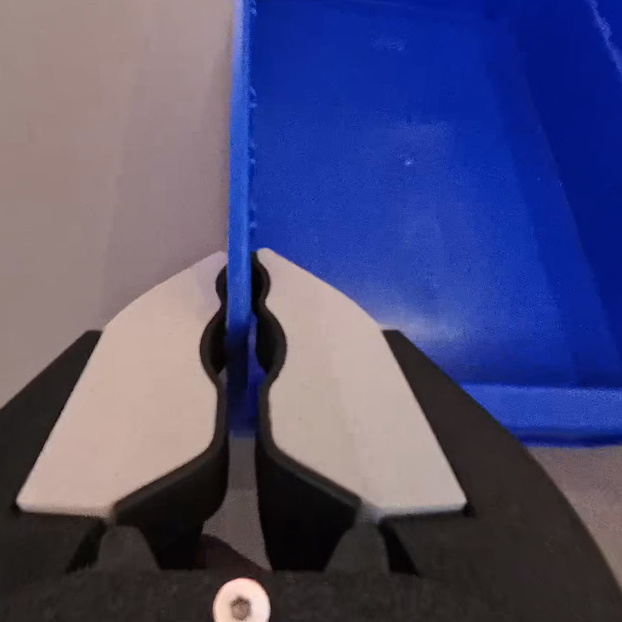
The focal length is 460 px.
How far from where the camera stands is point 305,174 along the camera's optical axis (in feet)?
0.785

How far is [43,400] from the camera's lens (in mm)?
74

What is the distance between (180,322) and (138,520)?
0.136ft

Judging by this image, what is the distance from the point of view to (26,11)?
0.770 ft

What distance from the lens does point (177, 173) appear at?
222mm

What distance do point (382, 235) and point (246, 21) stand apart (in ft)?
0.393

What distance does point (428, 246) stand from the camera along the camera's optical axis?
0.241 meters

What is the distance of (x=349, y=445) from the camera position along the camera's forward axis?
7.3cm

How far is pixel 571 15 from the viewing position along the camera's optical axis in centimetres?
27.5

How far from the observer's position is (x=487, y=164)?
0.890ft

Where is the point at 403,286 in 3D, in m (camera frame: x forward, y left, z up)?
(0.229, -0.042, 0.012)

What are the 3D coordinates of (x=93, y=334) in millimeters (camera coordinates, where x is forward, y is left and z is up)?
(89, 45, -5)

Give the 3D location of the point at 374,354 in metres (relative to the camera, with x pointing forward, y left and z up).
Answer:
(0.092, -0.011, -0.008)

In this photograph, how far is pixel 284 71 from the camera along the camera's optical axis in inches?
10.35
